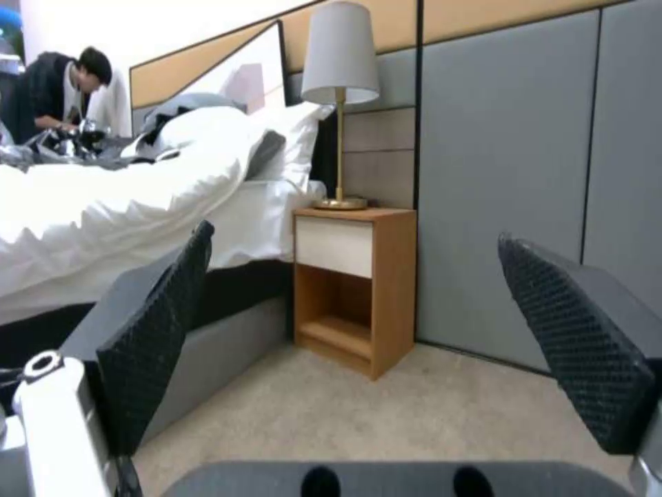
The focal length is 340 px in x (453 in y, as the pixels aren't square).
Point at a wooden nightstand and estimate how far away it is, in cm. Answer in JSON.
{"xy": [355, 256], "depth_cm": 112.7}
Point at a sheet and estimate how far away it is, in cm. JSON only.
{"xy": [254, 221], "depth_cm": 113.1}
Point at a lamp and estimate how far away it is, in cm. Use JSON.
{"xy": [341, 63], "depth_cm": 116.8}
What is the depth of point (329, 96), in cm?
138.0
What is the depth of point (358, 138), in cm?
144.0
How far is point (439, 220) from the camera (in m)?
1.299
